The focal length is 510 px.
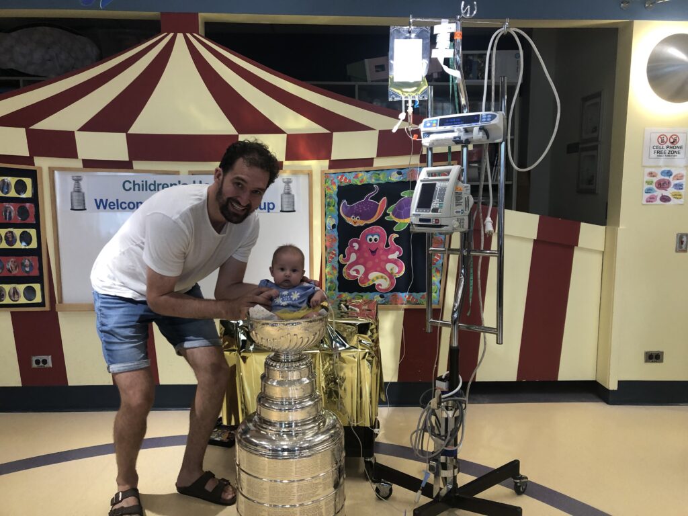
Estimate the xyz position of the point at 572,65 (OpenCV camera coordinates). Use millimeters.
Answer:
(1877, -1584, 4168)

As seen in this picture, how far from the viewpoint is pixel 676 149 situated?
2.90 m

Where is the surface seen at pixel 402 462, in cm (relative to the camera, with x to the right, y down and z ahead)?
(28, 100, 246)

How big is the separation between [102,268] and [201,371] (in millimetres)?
587

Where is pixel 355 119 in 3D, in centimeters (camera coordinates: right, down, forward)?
(6, -80, 293)

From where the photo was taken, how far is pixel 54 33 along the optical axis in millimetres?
3535

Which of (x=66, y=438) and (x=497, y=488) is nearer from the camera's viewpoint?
(x=497, y=488)

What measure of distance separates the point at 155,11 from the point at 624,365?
342cm

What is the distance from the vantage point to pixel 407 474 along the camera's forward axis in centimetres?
223

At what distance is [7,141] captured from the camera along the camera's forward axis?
2828 millimetres

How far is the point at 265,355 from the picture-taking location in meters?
2.30

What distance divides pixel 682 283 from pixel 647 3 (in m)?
1.60

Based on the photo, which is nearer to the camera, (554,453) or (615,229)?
(554,453)

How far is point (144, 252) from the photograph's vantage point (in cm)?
185

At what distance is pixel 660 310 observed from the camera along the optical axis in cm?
304

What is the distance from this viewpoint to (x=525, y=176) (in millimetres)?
4375

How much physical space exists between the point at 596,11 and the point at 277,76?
182cm

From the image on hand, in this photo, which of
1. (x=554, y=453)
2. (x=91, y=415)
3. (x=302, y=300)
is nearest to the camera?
(x=302, y=300)

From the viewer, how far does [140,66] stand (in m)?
2.87

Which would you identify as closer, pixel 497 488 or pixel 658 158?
pixel 497 488

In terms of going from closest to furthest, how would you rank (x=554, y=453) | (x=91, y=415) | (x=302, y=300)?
(x=302, y=300) < (x=554, y=453) < (x=91, y=415)

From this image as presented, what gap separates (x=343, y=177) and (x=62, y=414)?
85.6 inches

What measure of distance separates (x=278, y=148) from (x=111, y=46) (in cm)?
223
